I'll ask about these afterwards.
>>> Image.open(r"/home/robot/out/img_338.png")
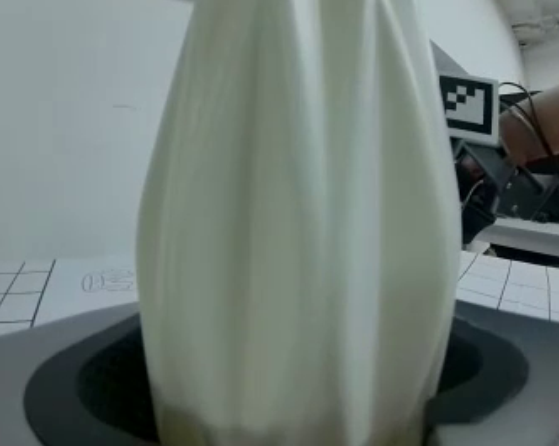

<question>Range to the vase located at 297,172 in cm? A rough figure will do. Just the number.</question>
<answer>6</answer>
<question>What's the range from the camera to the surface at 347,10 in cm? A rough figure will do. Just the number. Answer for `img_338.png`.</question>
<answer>6</answer>
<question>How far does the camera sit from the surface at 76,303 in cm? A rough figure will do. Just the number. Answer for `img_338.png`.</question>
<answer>26</answer>
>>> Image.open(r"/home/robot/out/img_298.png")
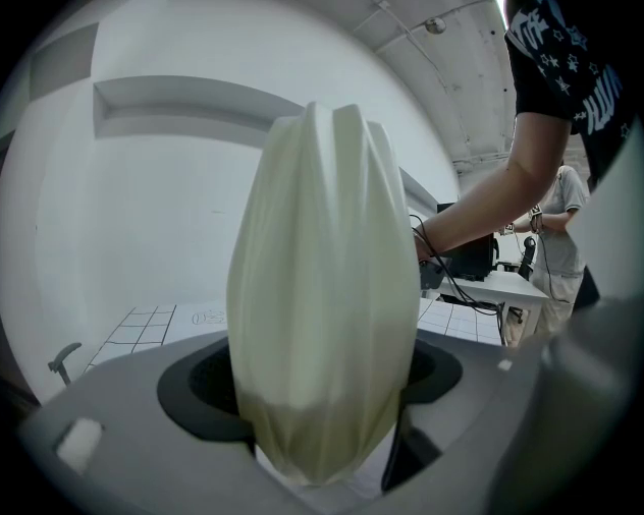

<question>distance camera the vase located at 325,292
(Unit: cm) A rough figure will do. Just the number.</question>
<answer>6</answer>
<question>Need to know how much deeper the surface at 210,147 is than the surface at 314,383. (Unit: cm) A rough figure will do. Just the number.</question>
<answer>35</answer>
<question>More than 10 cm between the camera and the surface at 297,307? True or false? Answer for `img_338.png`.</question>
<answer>False</answer>
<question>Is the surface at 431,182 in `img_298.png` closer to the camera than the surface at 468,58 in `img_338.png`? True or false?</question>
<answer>False</answer>
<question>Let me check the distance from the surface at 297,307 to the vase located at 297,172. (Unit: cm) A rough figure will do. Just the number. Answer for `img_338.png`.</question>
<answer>4</answer>
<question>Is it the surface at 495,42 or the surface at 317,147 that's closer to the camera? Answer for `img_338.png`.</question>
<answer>surface at 317,147</answer>
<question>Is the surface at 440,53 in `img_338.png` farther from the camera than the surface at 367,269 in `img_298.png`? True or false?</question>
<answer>True</answer>
